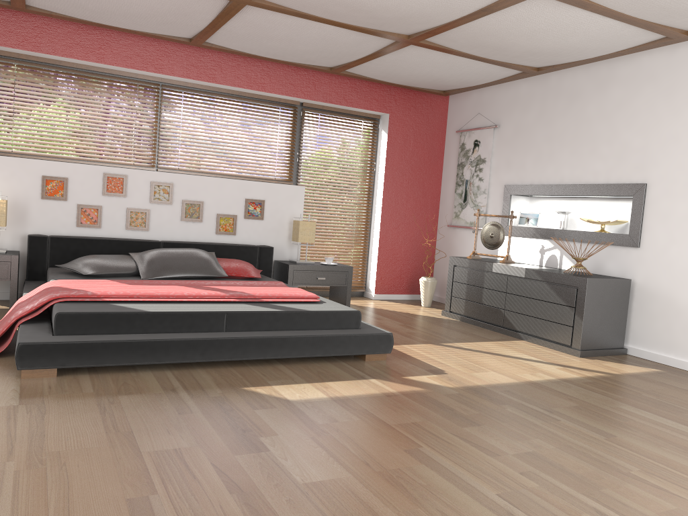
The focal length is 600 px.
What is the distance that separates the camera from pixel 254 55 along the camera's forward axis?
5.60 m

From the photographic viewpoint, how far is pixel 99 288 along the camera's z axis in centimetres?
372

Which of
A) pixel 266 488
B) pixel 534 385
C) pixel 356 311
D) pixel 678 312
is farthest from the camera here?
pixel 678 312

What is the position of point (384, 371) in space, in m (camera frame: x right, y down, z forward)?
(0.25, 0.70, 3.65)

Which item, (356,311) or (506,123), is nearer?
(356,311)

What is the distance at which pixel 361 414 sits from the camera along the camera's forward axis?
2.82m

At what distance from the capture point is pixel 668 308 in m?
4.52

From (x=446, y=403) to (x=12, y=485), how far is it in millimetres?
1999

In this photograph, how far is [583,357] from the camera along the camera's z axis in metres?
4.53

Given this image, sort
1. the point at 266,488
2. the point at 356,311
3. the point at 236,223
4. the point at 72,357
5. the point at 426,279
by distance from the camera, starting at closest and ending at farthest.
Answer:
1. the point at 266,488
2. the point at 72,357
3. the point at 356,311
4. the point at 236,223
5. the point at 426,279

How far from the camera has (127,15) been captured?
455 centimetres

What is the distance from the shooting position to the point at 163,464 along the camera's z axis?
2126 mm

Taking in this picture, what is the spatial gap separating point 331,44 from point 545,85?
2.17m

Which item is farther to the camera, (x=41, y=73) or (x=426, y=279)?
(x=426, y=279)

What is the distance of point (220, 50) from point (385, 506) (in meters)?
4.66

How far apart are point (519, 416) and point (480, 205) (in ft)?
12.3

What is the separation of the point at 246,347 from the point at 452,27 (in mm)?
2736

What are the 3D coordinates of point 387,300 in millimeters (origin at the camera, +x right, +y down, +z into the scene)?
(496, 488, 6817)

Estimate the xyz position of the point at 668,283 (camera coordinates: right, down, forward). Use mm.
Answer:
(2463, 191, 4517)

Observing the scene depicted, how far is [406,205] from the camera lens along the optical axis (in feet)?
22.6

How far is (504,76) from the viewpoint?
18.8 ft

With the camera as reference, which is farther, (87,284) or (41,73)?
(41,73)

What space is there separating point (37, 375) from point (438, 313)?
159 inches
